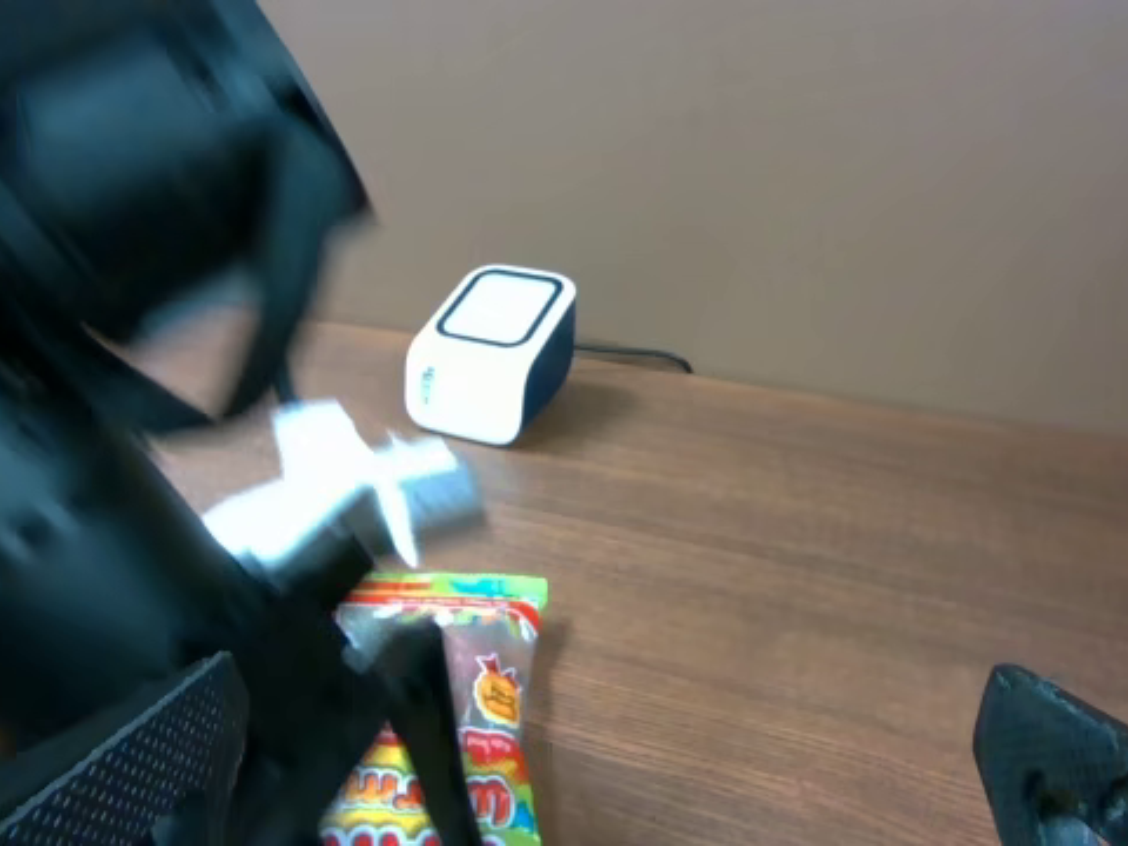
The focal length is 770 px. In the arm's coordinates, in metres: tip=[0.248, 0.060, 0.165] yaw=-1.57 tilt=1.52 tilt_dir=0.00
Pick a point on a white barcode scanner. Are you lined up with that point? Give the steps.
White barcode scanner: at (489, 351)
Where the gripper would land if lowered vertically: below the picture
Error right in the picture ≈ -0.077 m
Error up in the picture ≈ 0.397 m
Picture right, in the arm's axes = (cos(yaw), sin(yaw)) = (cos(-1.57), sin(-1.57)) = (0.001, -1.000)
Picture up, in the arm's axes = (-sin(yaw), cos(yaw)) = (1.000, 0.001)
Move = error right · picture right + error up · picture up = -0.077 · (0.001, -1.000) + 0.397 · (1.000, 0.001) = (0.397, 0.077) m
Goal = tip + move = (0.248, 0.060) + (0.397, 0.077) = (0.645, 0.137) m
Distance to move = √(0.397² + 0.077²) = 0.404 m
Lined up (within 0.02 m)? 0.404 ≥ 0.02, so no
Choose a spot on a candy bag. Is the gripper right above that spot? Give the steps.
Candy bag: at (485, 607)
Where the gripper would land if lowered vertically: below the picture
Error right in the picture ≈ -0.048 m
Error up in the picture ≈ 0.183 m
Picture right, in the arm's axes = (cos(yaw), sin(yaw)) = (cos(-1.57), sin(-1.57)) = (0.001, -1.000)
Picture up, in the arm's axes = (-sin(yaw), cos(yaw)) = (1.000, 0.001)
Move = error right · picture right + error up · picture up = -0.048 · (0.001, -1.000) + 0.183 · (1.000, 0.001) = (0.183, 0.048) m
Goal = tip + move = (0.248, 0.060) + (0.183, 0.048) = (0.431, 0.108) m
Distance to move = √(0.183² + 0.048²) = 0.189 m
Lined up (within 0.02 m)? 0.189 ≥ 0.02, so no
